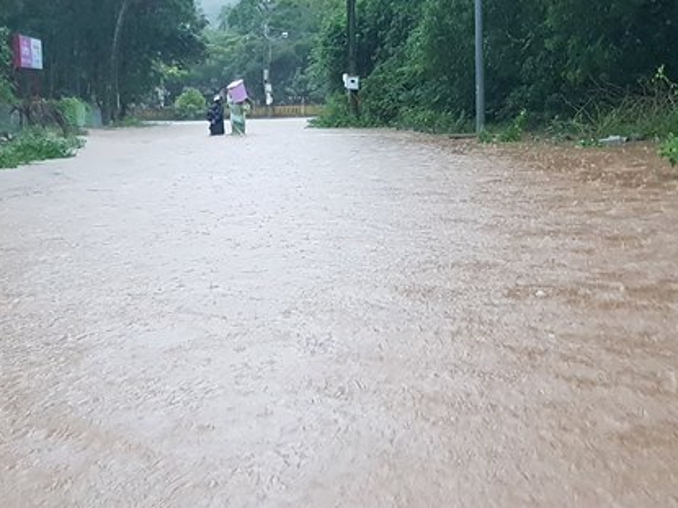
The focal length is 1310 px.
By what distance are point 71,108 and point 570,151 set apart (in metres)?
25.6

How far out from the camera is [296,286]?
6.79 m

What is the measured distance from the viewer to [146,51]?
5788cm

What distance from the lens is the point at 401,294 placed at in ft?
21.0

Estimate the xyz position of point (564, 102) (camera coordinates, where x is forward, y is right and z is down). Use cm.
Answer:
(2757, 474, -319)

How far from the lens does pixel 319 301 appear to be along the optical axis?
6.28m

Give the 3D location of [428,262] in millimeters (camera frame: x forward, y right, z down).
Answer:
(7509, 517, 48)

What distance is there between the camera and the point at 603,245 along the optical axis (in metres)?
7.96

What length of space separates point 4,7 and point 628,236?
45575 millimetres

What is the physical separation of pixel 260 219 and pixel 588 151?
9.68 meters

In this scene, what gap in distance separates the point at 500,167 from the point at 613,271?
9650 mm

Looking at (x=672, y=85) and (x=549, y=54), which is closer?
(x=672, y=85)

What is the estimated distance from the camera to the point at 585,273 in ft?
22.5

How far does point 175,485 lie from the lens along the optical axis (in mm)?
3472

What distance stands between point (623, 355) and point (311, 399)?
1.27 meters

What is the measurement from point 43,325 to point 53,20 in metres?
51.7

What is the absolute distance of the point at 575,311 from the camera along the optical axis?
5.79 metres

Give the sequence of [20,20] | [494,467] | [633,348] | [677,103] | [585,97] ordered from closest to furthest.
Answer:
[494,467] < [633,348] < [677,103] < [585,97] < [20,20]

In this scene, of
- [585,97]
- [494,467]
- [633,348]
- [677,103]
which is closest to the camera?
[494,467]

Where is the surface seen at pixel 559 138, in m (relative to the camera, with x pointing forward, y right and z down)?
(23.84, 4.01, -2.10)

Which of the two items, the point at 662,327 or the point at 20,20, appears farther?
the point at 20,20

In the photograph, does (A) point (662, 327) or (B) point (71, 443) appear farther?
(A) point (662, 327)

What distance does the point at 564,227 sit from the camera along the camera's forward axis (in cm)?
905
